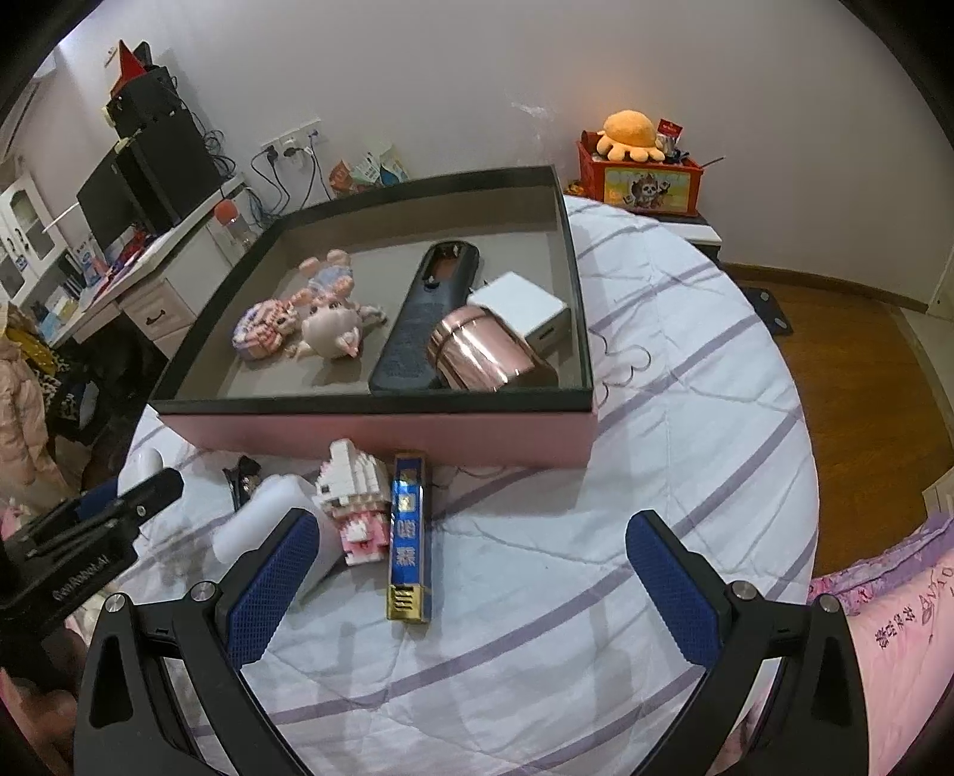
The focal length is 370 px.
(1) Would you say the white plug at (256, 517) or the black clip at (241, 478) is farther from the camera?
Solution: the black clip
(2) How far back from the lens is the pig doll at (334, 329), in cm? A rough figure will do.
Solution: 21cm
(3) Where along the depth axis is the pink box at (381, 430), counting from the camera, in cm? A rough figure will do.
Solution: 16cm
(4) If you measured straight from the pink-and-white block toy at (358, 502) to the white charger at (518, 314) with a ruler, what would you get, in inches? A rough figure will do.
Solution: 5in
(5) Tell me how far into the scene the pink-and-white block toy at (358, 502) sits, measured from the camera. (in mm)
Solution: 145mm
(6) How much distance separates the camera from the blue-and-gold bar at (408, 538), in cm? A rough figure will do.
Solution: 15cm
